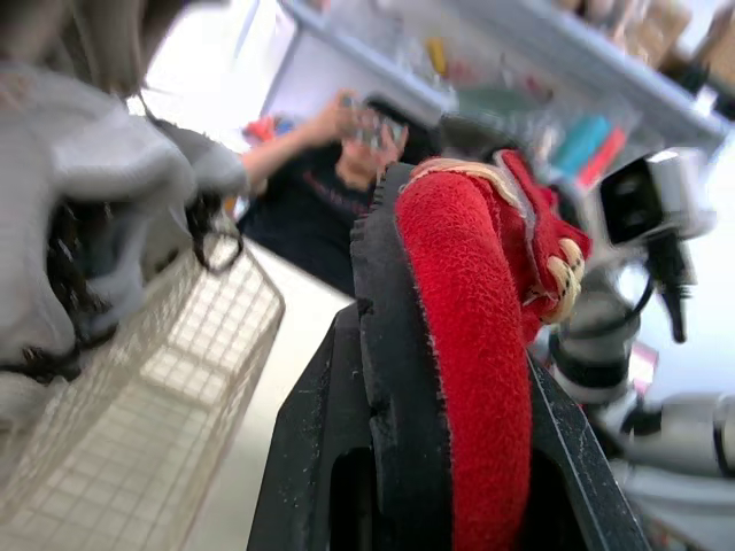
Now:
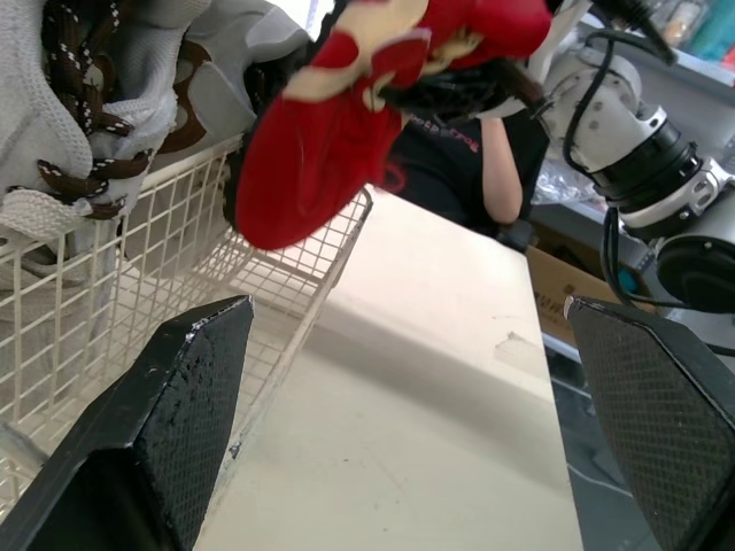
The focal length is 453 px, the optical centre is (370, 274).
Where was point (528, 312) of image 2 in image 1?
hidden
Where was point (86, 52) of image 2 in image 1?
[78, 242]
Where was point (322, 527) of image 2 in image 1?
out of view
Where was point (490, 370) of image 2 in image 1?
hidden
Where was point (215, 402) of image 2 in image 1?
on the gripper
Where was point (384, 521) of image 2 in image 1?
out of view
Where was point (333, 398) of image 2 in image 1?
[236, 496]
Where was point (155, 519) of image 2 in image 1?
on the gripper
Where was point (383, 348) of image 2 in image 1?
hidden
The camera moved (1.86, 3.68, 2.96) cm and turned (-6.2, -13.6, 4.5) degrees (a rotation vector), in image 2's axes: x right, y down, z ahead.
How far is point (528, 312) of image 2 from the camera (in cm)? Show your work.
Same point in image 1: hidden, so can't triangulate
Depth by eye ~ 52.0 cm
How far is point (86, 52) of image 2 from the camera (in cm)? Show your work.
Same point in image 1: (78, 242)
Lens distortion: small
Corrected for the turn = (78, 242) rotated by (6.2, 13.6, -4.5) degrees = (207, 215)
Shift in y = 215 - 52 = 163 px
Pixels from centre = 215 - 274 = -59 px
Depth = (focal length * move down - pixels from centre * move ahead) / shift = (453 * 3.68 - (-59) * 2.96) / 163 = (1667.04 - (-174.64)) / 163 = 1841.68 / 163 = 11.3 cm
